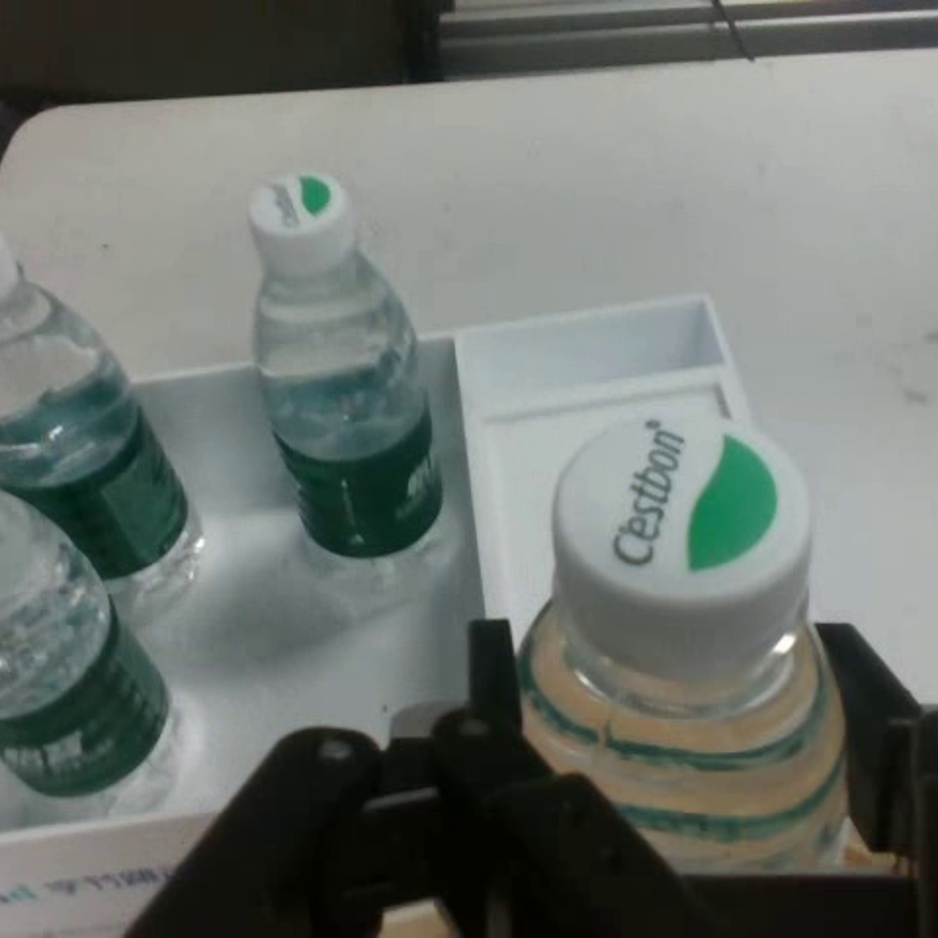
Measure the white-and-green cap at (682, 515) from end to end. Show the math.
Actual size ≈ 3.3 cm
Edges: (682, 419), (682, 679)
Apparent size = 679 − 419 = 260 px
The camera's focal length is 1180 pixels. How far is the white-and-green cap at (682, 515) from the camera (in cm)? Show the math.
Depth = focal length × actual size ÷ apparent size = 1180 × 3.3 ÷ 260 = 15.0 cm
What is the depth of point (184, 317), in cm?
62.0
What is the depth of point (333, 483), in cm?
43.3
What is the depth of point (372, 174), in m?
0.677
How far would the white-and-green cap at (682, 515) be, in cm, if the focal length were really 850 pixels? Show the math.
Depth = focal length × actual size ÷ apparent size = 850 × 3.3 ÷ 260 = 10.8 cm
